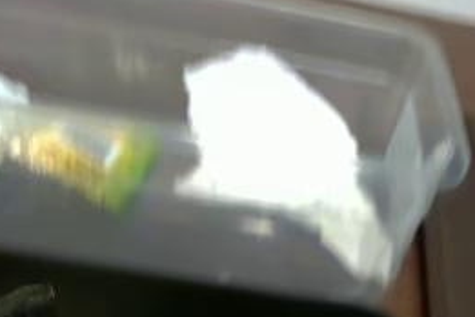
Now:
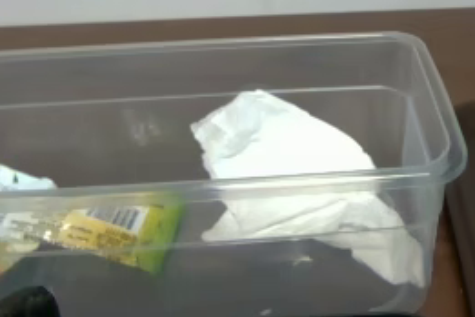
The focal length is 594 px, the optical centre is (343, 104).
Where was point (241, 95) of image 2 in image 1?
[240, 49]
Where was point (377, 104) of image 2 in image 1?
[375, 93]
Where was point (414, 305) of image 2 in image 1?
[374, 299]
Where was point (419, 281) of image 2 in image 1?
[384, 278]
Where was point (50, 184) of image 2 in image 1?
[23, 99]
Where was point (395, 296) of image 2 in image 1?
[358, 287]
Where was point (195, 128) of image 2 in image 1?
[188, 72]
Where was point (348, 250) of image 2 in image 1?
[318, 233]
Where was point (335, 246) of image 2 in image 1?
[305, 227]
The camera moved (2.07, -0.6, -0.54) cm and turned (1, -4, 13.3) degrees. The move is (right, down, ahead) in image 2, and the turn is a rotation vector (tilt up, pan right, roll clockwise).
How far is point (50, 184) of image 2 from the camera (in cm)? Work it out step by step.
Match in image 1: (23, 99)
Lens distortion: small
Without the rotation = (23, 99) rotated by (-1, 4, -13.3) degrees = (82, 176)
Disparity in x = 82 - 50 = 32 px
Pixels from centre = 82 - 343 = -261 px
Depth = (focal length * move right - pixels from centre * move ahead) / disparity = (594 * 2.07 - (-261) * (-0.54)) / 32 = (1229.58 - 140.94) / 32 = 1088.64 / 32 = 34.0 cm
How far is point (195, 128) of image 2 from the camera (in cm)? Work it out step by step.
Match in image 1: (188, 72)
Lens distortion: small
Without the rotation = (188, 72) rotated by (-1, 4, -13.3) degrees = (229, 114)
Disparity in x = 229 - 195 = 34 px
Pixels from centre = 229 - 343 = -114 px
Depth = (focal length * move right - pixels from centre * move ahead) / disparity = (594 * 2.07 - (-114) * (-0.54)) / 34 = (1229.58 - 61.56) / 34 = 1168.02 / 34 = 34.4 cm
